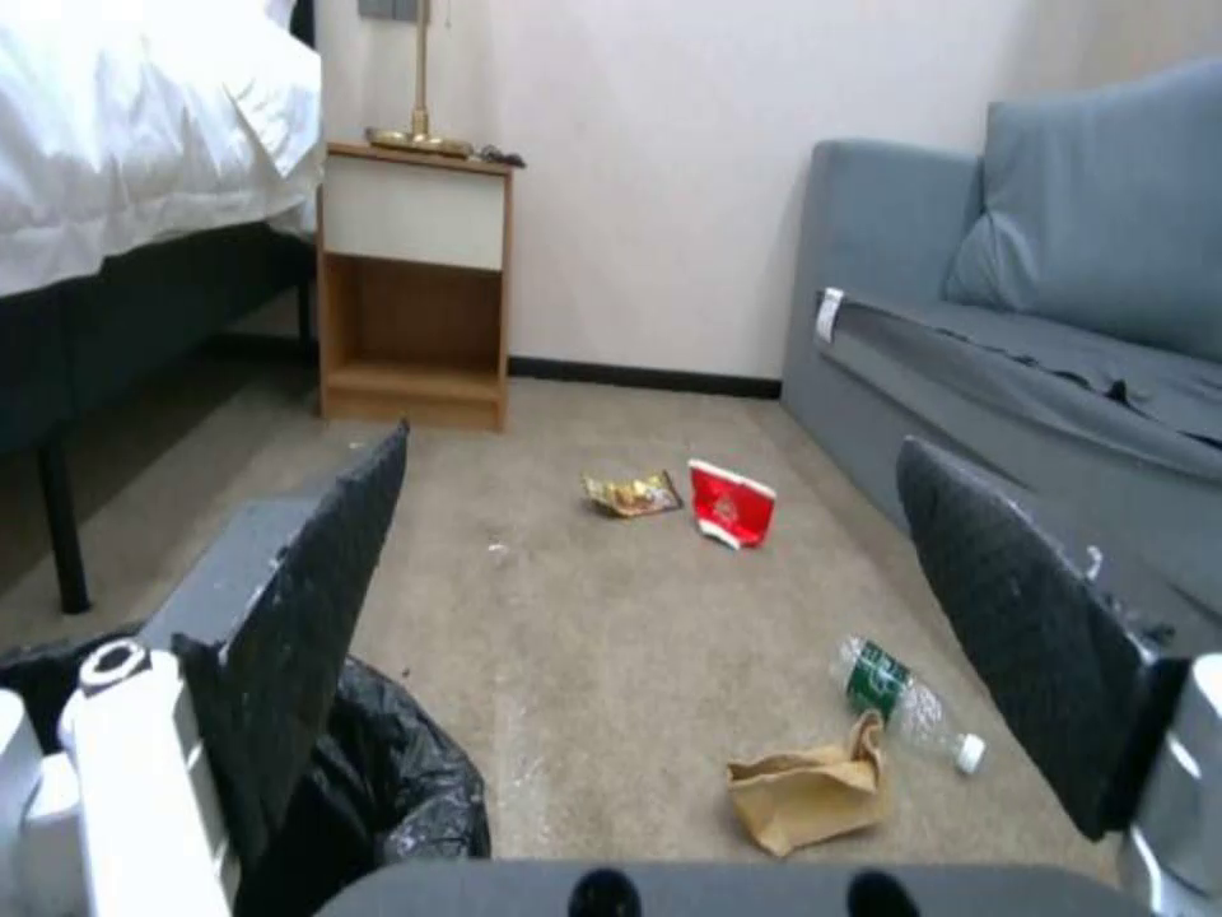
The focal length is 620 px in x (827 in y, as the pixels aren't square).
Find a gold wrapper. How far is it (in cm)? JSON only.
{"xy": [651, 494], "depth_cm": 121.6}
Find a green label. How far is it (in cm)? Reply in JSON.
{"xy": [880, 676], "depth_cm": 74.7}
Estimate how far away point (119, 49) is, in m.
0.686
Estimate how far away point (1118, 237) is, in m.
1.299
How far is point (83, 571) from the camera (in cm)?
77.9
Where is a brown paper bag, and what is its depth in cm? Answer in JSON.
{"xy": [796, 797], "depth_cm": 60.3}
